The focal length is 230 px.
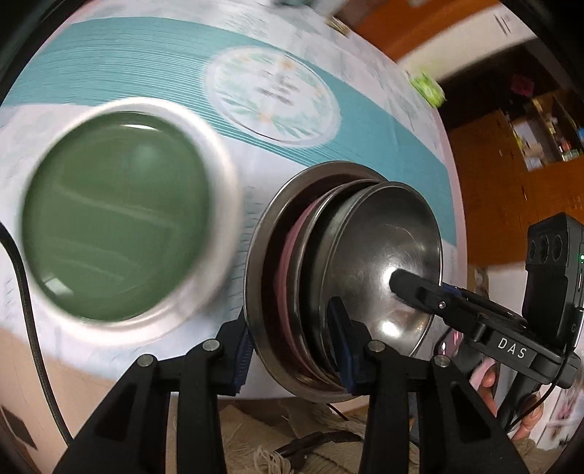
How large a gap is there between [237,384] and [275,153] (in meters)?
0.233

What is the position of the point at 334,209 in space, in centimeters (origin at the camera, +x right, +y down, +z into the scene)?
(2.2, -1.9, 10.9)

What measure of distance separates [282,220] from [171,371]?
85mm

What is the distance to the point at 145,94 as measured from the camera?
0.169 meters

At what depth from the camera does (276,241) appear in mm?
108

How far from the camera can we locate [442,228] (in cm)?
42.0

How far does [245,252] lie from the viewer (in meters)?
0.212

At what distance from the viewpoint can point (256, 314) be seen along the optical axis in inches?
3.89

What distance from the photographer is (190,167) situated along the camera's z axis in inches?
6.66

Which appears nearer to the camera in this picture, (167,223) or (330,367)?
(330,367)

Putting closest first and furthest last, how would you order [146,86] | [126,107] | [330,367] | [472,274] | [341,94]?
[330,367]
[126,107]
[146,86]
[341,94]
[472,274]

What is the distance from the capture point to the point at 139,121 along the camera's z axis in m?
0.146

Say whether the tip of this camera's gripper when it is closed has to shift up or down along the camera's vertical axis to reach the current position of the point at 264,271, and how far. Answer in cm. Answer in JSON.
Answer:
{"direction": "up", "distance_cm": 2.4}

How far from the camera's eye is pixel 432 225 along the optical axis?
140 mm

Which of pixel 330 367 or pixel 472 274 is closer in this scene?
pixel 330 367

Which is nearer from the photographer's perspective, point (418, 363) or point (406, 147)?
point (418, 363)

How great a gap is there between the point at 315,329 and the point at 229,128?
21.9cm

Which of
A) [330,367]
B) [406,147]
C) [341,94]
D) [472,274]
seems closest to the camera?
[330,367]

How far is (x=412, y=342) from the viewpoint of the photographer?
14.0 cm

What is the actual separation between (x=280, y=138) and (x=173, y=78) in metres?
0.159

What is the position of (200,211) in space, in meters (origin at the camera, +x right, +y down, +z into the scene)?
(-0.073, -0.029, 0.172)

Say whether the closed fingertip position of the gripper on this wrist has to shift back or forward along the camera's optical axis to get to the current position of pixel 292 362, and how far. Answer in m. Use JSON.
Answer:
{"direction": "back", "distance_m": 0.025}

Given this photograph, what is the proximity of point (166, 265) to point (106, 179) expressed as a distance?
0.098 metres

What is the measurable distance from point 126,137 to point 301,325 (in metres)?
0.209

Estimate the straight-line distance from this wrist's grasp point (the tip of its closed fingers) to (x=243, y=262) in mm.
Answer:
93

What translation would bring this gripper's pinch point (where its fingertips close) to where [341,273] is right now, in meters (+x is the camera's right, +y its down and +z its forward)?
(0.032, -0.018, 0.007)

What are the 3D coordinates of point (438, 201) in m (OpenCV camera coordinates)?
(0.338, -0.106, 0.429)
